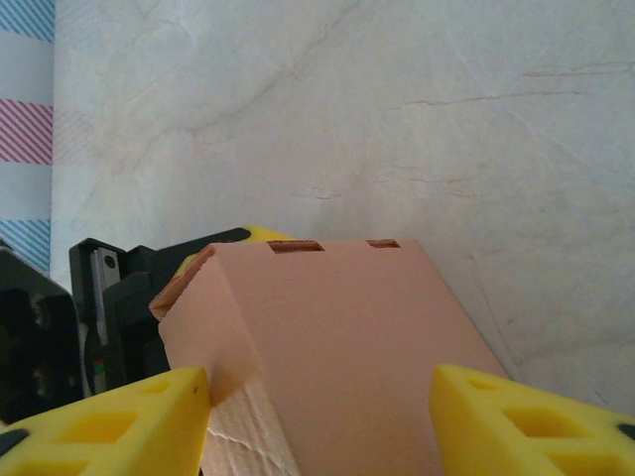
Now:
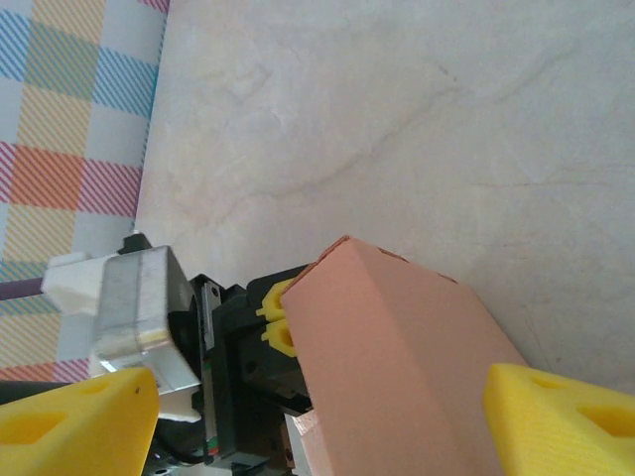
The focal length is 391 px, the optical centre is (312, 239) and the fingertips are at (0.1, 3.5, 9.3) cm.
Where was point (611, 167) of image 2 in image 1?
[588, 67]
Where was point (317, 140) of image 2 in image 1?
[232, 57]
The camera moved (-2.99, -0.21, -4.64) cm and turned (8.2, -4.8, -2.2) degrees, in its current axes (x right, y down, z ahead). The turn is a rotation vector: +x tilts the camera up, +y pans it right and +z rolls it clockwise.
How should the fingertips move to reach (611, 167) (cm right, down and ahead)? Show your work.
Same point in image 1: (588, 67)
Lens distortion: small
Without the rotation = (588, 67) rotated by (-8.2, 4.8, 2.2) degrees = (630, 133)
Parallax in y = 133 − 167 = -34 px
Pixels from centre = 133 − 239 = -106 px
Depth = (focal length × move down − pixels from centre × move ahead) ÷ parallax = (391 × (-0.21) − (-106) × (-4.64)) ÷ (-34) = (-82.11 − 491.84) ÷ (-34) = -573.95 ÷ (-34) = 16.9 cm
Right of the camera ≈ 13.1 cm
Down from the camera ≈ -3.2 cm
From the fingertips = (right, down, depth) − fingertips = (13.1, -3.2, 16.9) − (0.1, 3.5, 9.3) = (13.0, -6.7, 7.6) cm
Is that point where the fingertips would close? no
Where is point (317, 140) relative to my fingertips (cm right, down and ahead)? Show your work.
Same point in image 1: (232, 57)
Lens distortion: small
Without the rotation = (232, 57) rotated by (-8.2, 4.8, 2.2) degrees = (275, 121)
Parallax in x = 275 − 317 = -42 px
Pixels from centre = 275 − 312 = -37 px
Depth = (focal length × move right − pixels from centre × move ahead) ÷ parallax = (391 × (-2.99) − (-37) × (-4.64)) ÷ (-42) = (-1169.09 − 171.68) ÷ (-42) = -1340.77 ÷ (-42) = 31.9 cm
Right of the camera = (x − centre x) × depth ÷ focal length = (317 − 312) × 31.9 ÷ 391 = 0.4 cm
Down from the camera = (y − centre y) × depth ÷ focal length = (140 − 239) × 31.9 ÷ 391 = -8.1 cm
From the fingertips = (right, down, depth) − fingertips = (0.4, -8.1, 31.9) − (0.1, 3.5, 9.3) = (0.3, -11.6, 22.6) cm
Is that point where the fingertips would close? no
